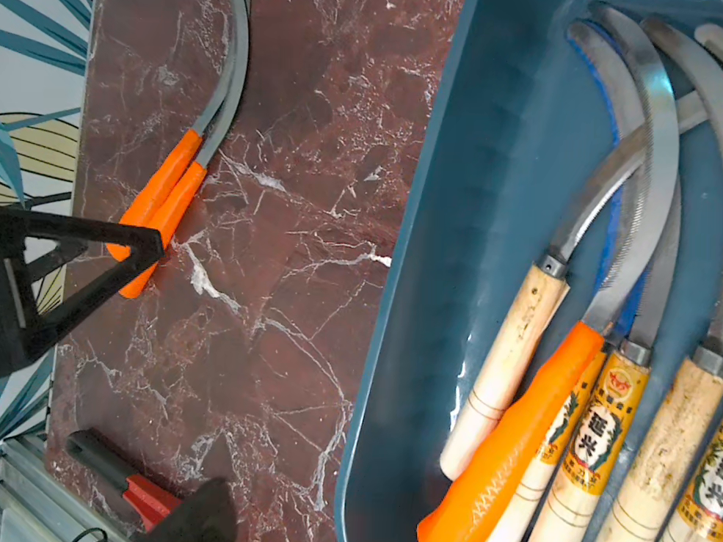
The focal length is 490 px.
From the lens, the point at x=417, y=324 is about 27.8 cm away.
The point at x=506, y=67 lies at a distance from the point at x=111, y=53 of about 46.3 cm.
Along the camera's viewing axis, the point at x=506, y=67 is 25.0 cm out.
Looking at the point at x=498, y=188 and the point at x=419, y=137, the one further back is the point at x=419, y=137.
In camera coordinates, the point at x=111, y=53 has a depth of 56.2 cm.
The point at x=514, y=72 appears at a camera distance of 25.4 cm.
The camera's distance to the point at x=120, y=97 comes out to 55.4 cm.
